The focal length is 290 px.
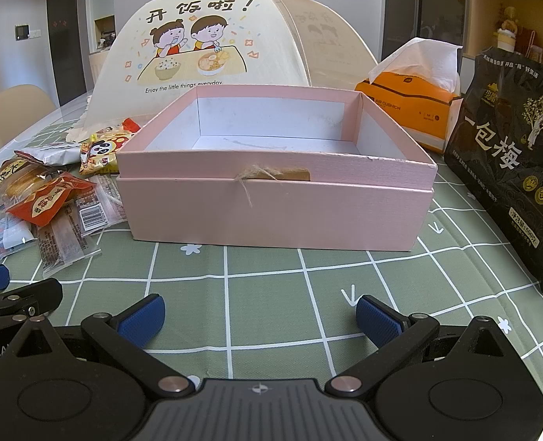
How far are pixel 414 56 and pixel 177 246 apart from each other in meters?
0.369

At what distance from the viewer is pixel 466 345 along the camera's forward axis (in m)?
0.064

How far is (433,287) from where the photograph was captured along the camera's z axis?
165 mm

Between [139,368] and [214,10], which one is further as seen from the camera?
[214,10]

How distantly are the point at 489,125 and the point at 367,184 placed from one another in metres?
0.208

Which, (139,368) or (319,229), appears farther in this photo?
(319,229)

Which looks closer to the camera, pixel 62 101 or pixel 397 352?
pixel 397 352

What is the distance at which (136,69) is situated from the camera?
373mm

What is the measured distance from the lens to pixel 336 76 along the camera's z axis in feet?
1.982

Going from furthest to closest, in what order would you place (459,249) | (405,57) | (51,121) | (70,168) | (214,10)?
(51,121) → (214,10) → (405,57) → (70,168) → (459,249)

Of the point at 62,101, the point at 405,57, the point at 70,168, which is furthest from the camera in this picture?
the point at 62,101

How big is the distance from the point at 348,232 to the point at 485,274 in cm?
11.4

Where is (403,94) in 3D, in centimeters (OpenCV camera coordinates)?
(17.9, -17.1, 34.1)

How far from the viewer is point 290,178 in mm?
166

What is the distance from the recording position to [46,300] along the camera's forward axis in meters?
0.128

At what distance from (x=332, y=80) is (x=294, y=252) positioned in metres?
0.556

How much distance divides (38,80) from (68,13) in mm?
1067

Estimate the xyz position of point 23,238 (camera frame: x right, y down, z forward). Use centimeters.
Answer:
(-20.2, 1.3, 17.7)

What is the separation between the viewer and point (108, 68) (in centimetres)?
37.3

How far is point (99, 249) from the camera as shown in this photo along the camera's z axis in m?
0.184

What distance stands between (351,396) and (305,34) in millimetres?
696

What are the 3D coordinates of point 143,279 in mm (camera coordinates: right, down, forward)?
(-79, 36, 167)

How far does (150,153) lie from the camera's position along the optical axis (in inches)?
6.41
